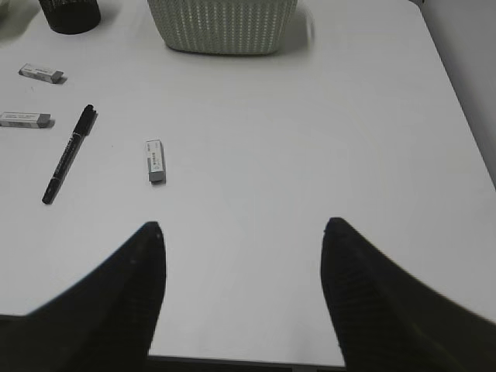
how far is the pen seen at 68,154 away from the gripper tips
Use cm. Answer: I estimate 35.8 centimetres.
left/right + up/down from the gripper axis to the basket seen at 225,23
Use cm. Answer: The gripper should go 1.7 centimetres to the left and 4.3 centimetres up.
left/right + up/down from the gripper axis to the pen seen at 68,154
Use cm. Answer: The sideways and vertical offset from the gripper's axis to the pen seen at 68,154 is 18.8 centimetres to the left and 8.2 centimetres down.
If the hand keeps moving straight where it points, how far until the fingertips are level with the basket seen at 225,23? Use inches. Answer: The basket seen at 225,23 is 16.9 inches ahead.
